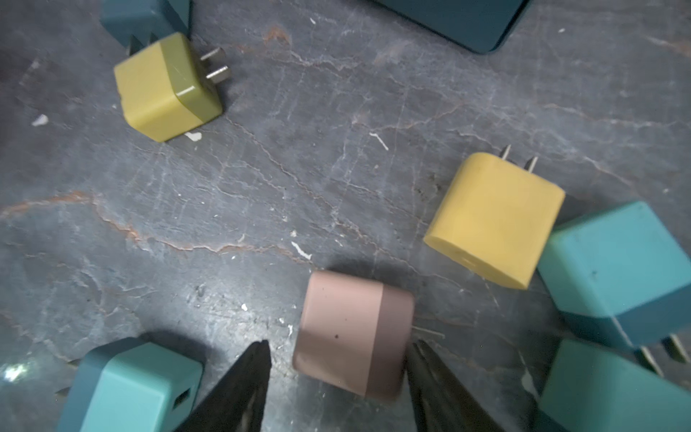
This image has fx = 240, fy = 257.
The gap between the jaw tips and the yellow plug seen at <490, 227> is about 7.8 cm.
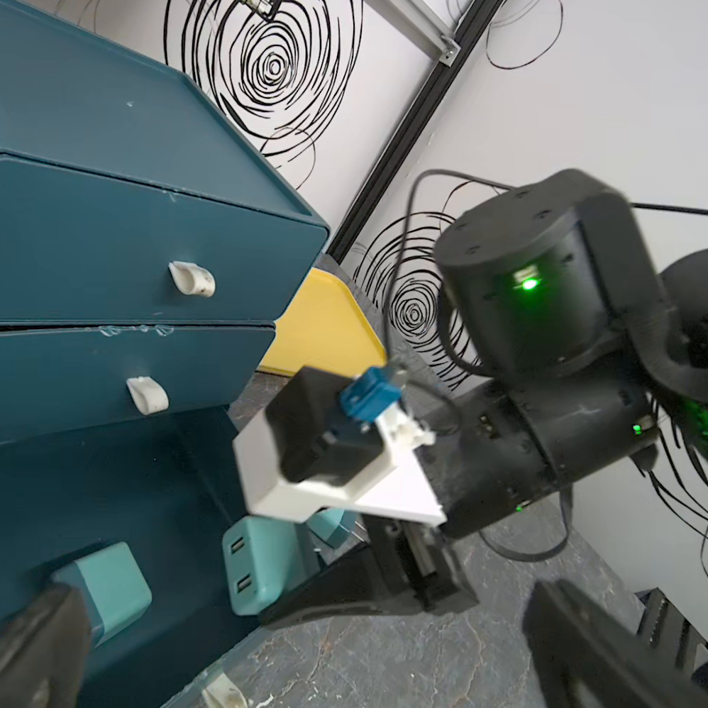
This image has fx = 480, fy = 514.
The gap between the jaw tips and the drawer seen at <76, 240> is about 16.6 cm.
